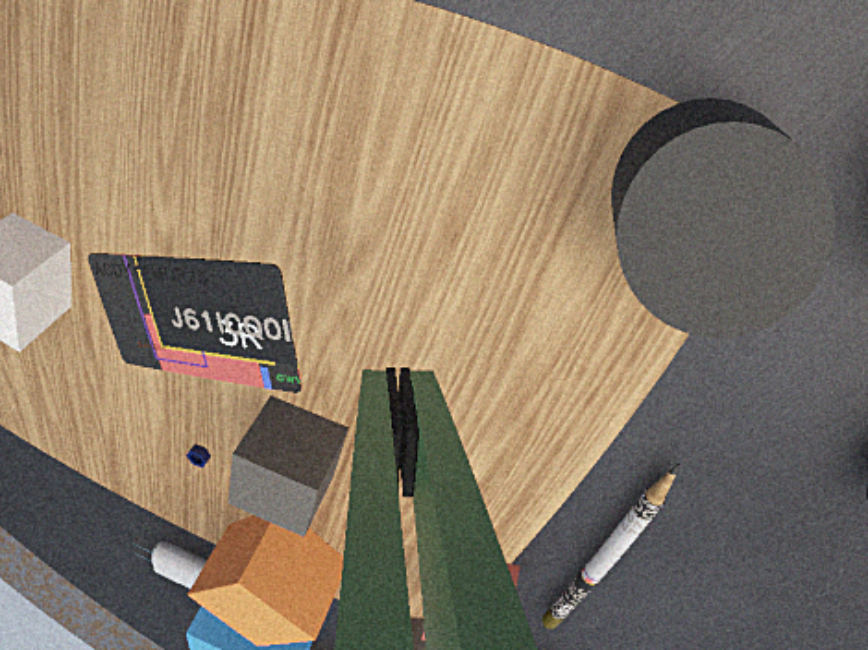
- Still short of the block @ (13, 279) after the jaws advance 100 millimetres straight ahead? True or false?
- false
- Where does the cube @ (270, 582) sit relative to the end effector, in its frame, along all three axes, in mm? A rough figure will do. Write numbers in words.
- left by forty-six millimetres, down by one hundred thirty millimetres and forward by fifty-five millimetres
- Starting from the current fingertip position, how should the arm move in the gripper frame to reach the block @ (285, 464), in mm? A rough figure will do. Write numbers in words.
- left by thirty-four millimetres, down by fifty-six millimetres and forward by forty-six millimetres
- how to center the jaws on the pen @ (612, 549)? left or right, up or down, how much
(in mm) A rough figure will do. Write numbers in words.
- right by ninety millimetres and down by ninety-two millimetres
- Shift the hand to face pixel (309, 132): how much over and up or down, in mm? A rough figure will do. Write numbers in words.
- left by twenty-three millimetres and up by fifty-four millimetres
